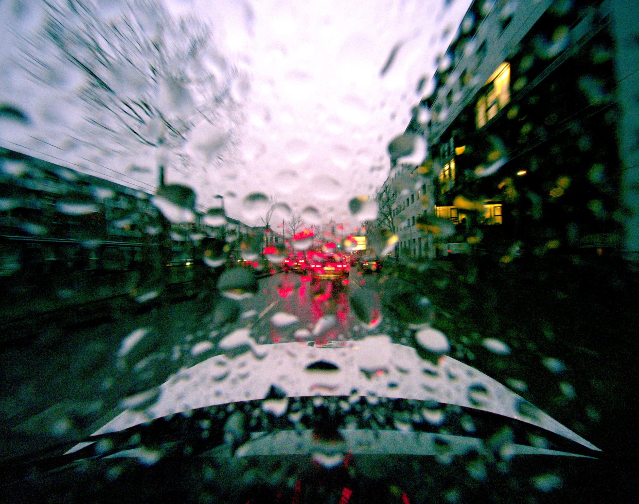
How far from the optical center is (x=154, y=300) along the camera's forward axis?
7526mm

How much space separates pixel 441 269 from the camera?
15.2 meters

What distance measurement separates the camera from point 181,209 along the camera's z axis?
61897 mm

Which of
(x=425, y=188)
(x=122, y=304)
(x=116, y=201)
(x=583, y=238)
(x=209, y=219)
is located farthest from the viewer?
(x=209, y=219)

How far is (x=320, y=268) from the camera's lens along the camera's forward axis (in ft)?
34.8

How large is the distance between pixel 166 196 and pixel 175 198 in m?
0.33

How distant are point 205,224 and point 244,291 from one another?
237 ft

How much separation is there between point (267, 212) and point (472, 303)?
20.2m

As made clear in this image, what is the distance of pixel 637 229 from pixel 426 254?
23.5 meters

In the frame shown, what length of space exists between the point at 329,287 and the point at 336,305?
0.80m

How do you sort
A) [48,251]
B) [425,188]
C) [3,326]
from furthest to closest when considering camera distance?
[48,251] > [425,188] > [3,326]

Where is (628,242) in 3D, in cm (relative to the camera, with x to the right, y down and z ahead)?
(1204, -33, 945)

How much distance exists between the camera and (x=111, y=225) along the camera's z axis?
149 feet

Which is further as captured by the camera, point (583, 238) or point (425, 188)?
point (583, 238)

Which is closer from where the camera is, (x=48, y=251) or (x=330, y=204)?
(x=48, y=251)

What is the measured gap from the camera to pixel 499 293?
6.57 metres

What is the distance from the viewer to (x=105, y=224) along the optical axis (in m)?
43.6

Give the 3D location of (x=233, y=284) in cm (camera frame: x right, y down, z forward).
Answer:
(-471, 176, 1249)

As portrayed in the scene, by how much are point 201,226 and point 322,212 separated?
44786mm

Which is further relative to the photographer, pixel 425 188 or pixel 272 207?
pixel 272 207

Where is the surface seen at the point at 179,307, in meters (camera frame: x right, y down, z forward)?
(-4.38, 1.69, 7.23)

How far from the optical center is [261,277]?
54.4ft

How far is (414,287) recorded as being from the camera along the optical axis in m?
9.96
